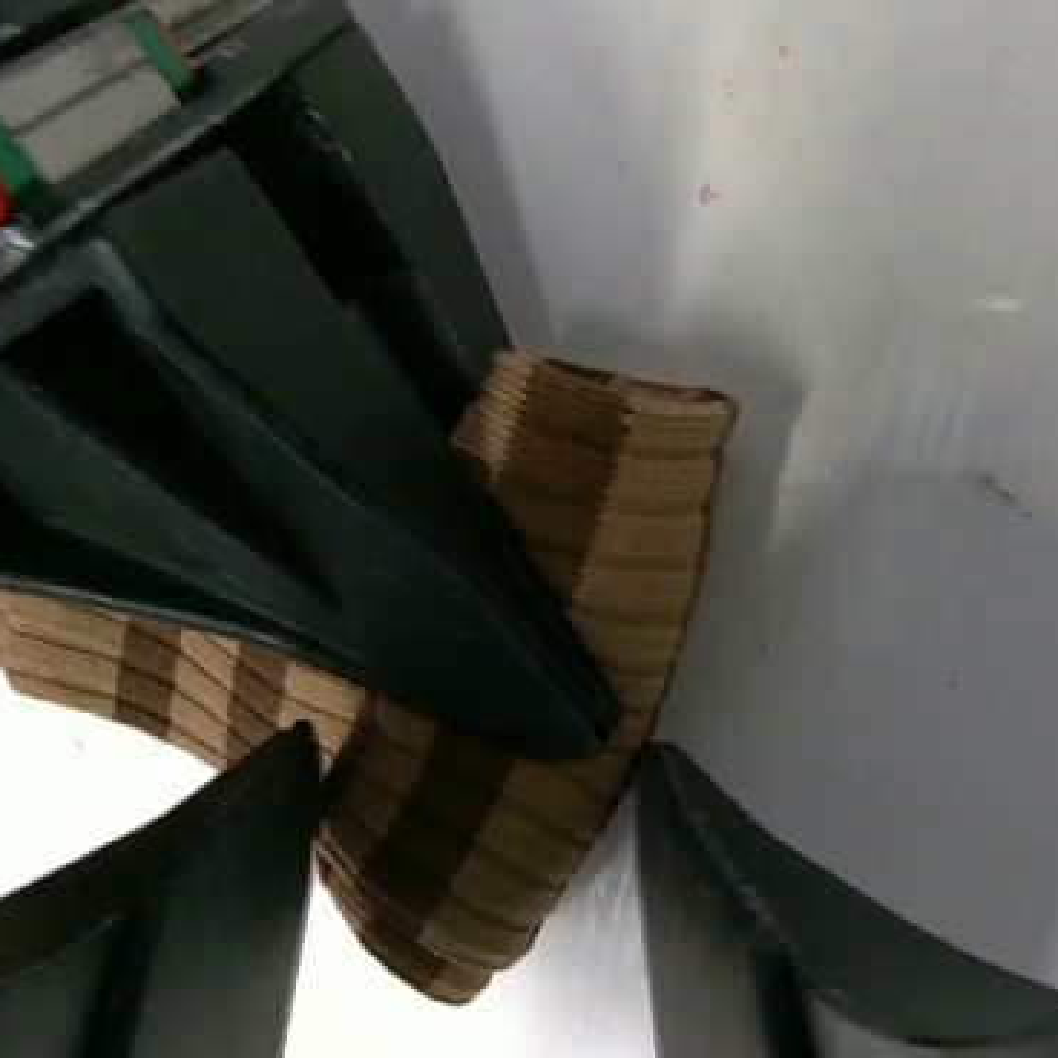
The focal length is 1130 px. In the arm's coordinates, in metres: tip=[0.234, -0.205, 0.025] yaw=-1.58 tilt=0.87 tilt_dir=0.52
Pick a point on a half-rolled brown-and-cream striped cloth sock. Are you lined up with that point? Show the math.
Half-rolled brown-and-cream striped cloth sock: at (452, 843)
Going straight down, the gripper lands at: (539, 736)
Gap right in the image ≈ 0.001 m
Gap up in the image ≈ -0.009 m
Image right, in the arm's axes = (cos(yaw), sin(yaw)) = (cos(-1.58), sin(-1.58)) = (-0.009, -1.000)
Image up, in the arm's axes = (-sin(yaw), cos(yaw)) = (1.000, -0.009)
Move = gap right · image right + gap up · image up = 0.001 · (-0.009, -1.000) + (-0.009) · (1.000, -0.009) = (-0.009, -0.001) m
New position = tip + move = (0.234, -0.205) + (-0.009, -0.001) = (0.225, -0.206) m
Distance to move = √((-0.009)² + (-0.001)²) = 0.009 m
Lined up (within 0.02 m)? 0.009 < 0.02, so yes
